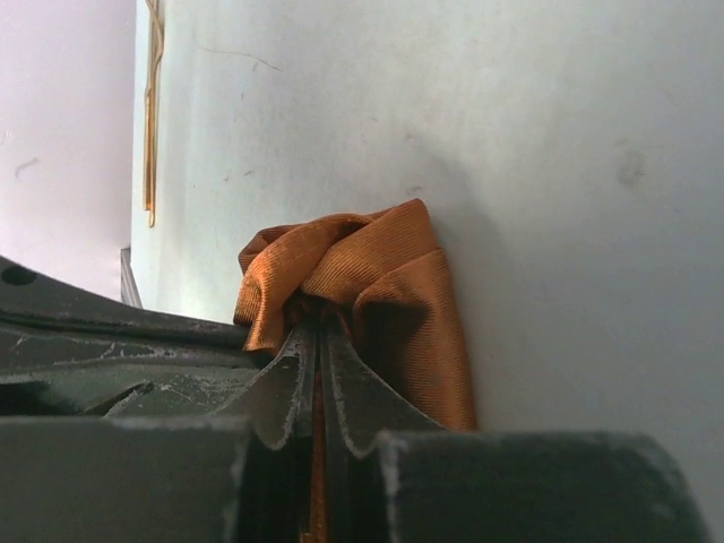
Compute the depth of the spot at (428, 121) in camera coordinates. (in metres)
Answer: Approx. 0.123 metres.
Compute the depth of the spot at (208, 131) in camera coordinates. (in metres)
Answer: Approx. 0.282 metres.
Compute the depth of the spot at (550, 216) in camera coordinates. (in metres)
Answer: Approx. 0.096 metres.
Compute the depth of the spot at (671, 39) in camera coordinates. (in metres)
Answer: Approx. 0.077 metres.
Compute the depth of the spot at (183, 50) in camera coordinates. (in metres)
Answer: Approx. 0.325 metres.
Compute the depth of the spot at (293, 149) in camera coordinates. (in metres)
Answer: Approx. 0.187 metres.
